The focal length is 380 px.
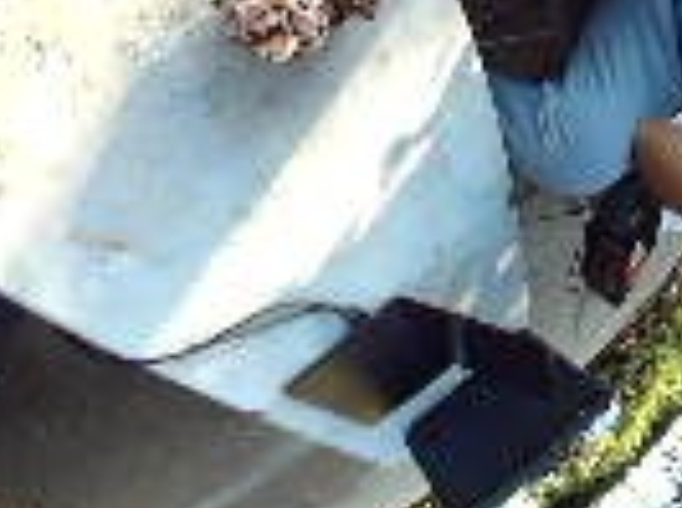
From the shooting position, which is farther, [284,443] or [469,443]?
[284,443]

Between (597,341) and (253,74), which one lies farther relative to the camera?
(597,341)

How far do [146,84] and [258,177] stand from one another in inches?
5.80

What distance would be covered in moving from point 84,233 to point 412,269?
18.26 inches

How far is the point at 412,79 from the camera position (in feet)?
1.413

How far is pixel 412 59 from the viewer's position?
0.416 meters

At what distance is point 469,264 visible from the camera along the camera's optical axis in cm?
69.3

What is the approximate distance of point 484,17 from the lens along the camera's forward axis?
101.2 centimetres

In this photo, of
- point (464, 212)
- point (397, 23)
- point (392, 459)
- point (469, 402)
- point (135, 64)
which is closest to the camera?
point (135, 64)

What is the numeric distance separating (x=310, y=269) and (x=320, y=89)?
0.733ft

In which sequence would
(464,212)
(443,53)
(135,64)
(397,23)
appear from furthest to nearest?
1. (464,212)
2. (443,53)
3. (397,23)
4. (135,64)

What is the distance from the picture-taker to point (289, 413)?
0.690 m

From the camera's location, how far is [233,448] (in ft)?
5.357

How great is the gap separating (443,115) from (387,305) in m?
0.290

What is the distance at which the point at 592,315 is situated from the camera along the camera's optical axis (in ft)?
9.667

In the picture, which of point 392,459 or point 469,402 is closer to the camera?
point 469,402

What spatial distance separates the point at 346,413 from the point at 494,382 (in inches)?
16.59

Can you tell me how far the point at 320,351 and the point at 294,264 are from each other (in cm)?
19.9

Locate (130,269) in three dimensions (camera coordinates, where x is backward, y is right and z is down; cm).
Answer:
(-37.2, -22.3, 1.5)

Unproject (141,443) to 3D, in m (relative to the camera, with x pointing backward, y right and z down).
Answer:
(-1.314, -0.780, 0.775)

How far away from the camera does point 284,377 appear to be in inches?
24.12

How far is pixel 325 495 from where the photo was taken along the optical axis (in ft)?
8.318

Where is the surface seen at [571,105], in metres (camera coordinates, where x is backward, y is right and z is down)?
(-0.544, 0.361, -0.224)
